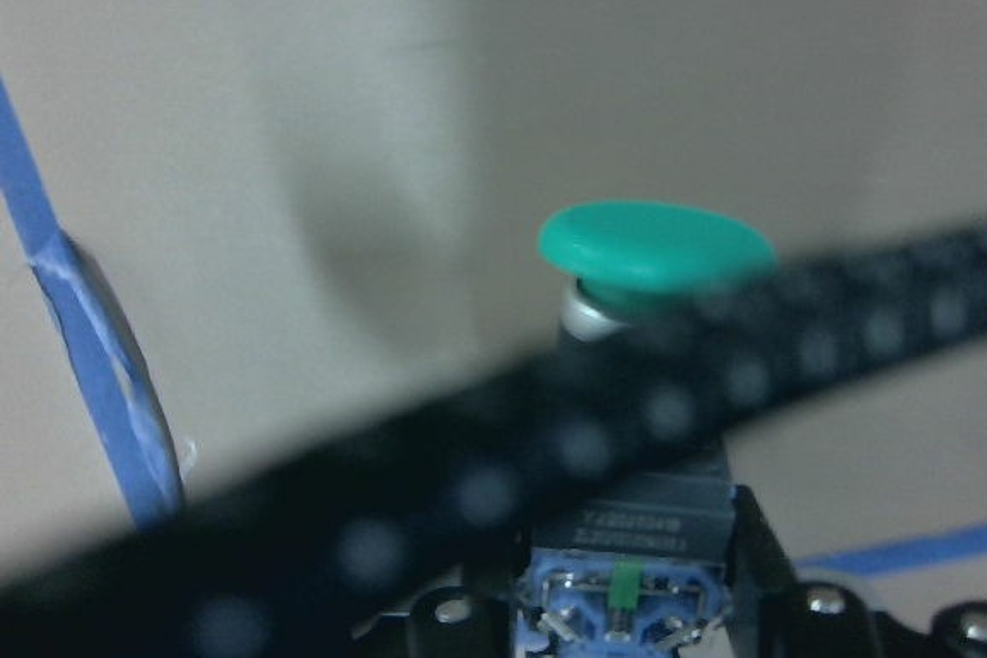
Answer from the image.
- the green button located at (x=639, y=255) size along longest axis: 0.043 m
